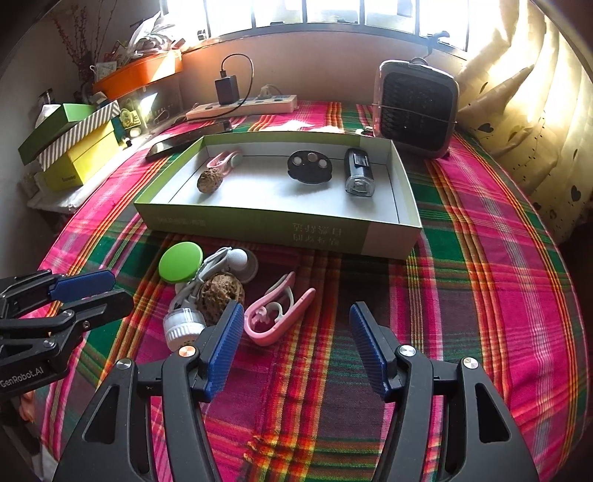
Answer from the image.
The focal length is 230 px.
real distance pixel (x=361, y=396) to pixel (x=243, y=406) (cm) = 7
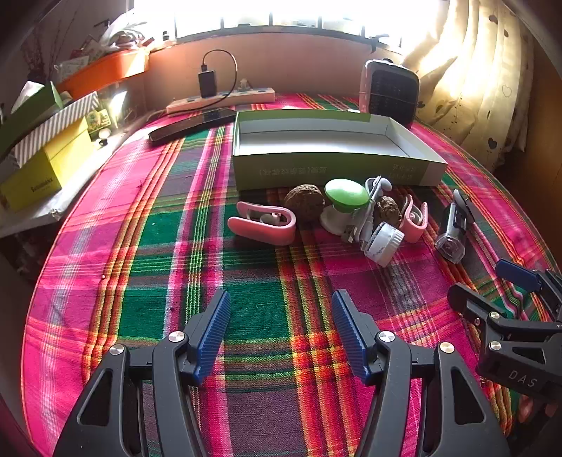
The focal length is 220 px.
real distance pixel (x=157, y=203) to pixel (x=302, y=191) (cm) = 14
